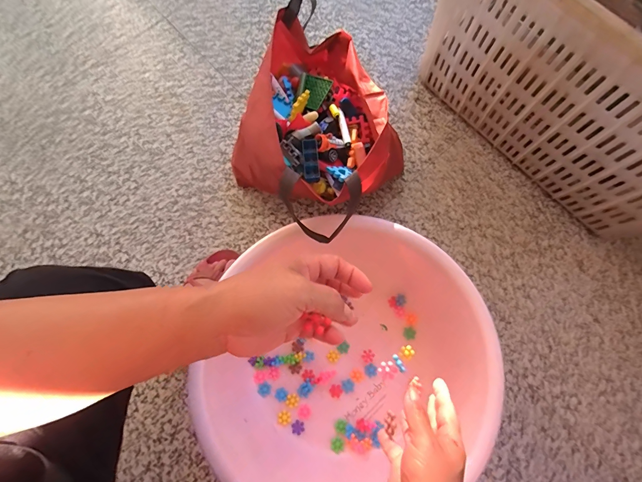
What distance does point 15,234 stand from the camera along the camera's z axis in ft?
2.493

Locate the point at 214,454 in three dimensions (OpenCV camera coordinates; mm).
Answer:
(-167, 333, 508)

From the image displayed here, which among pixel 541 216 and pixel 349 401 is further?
pixel 541 216

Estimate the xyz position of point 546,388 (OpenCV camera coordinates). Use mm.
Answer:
(456, 298, 658)

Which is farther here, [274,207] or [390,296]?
[274,207]

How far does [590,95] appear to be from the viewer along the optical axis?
52.6cm

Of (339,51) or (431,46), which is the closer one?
(339,51)

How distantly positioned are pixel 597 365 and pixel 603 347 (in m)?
0.044

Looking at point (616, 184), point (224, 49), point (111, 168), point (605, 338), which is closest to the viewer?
point (616, 184)

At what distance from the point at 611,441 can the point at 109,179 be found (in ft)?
4.022

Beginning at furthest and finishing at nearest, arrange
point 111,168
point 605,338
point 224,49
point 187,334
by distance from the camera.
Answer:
point 224,49 > point 111,168 > point 605,338 > point 187,334

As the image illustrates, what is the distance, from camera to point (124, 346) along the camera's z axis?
0.221m

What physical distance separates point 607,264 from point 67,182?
128.3 cm

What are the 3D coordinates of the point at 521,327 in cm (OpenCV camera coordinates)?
(42.6, 18.3, 69.2)

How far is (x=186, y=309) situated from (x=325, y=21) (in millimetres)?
952

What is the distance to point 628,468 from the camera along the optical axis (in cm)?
63.0

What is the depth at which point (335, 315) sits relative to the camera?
9.77 inches

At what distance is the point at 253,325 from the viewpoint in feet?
0.731

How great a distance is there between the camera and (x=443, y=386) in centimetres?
36.8

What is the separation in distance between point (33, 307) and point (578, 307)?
2.966 feet

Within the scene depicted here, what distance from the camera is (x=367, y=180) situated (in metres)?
0.528

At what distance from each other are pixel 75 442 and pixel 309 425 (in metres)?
0.410

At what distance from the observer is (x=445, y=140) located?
2.653 ft
